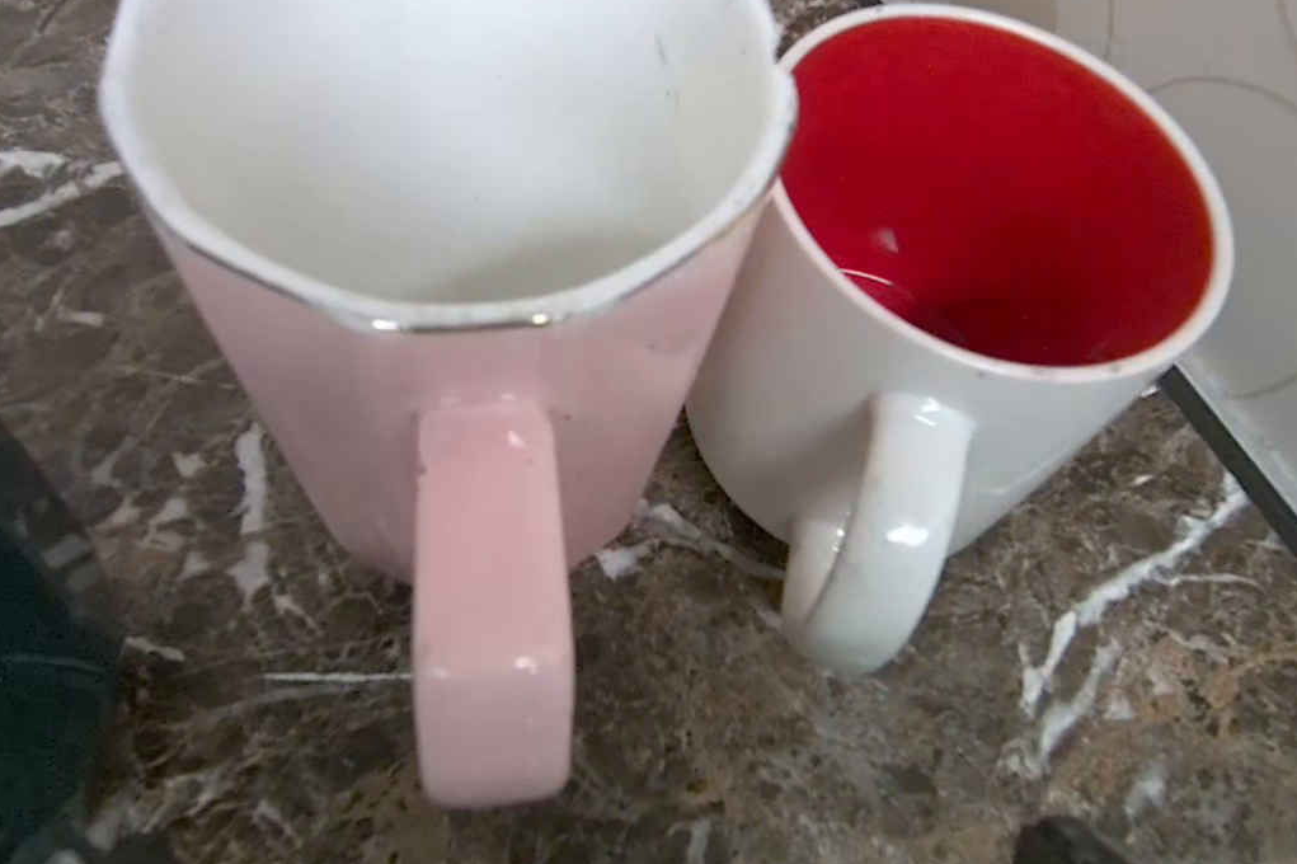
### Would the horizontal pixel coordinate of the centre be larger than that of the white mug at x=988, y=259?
no

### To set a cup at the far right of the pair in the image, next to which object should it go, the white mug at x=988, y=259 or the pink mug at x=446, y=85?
the white mug

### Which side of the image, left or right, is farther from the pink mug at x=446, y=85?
right

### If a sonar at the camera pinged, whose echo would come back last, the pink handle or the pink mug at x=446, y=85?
the pink mug

